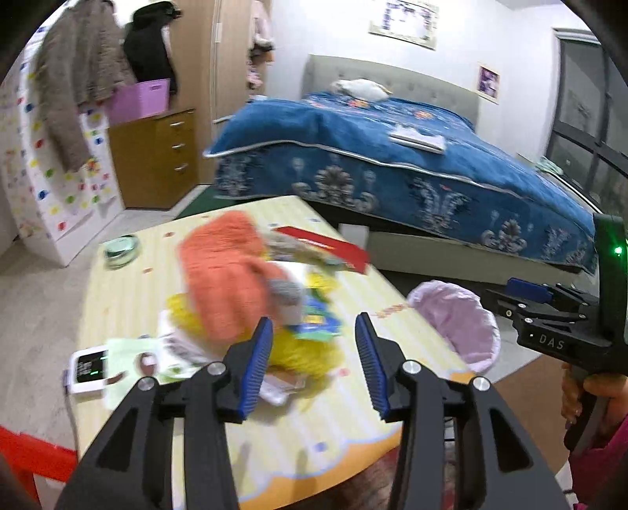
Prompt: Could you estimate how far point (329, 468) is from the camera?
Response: approx. 15.0 centimeters

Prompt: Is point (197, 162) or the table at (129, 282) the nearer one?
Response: the table at (129, 282)

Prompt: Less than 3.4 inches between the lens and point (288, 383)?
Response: no

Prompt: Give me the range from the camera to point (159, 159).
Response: approx. 104.9 centimeters

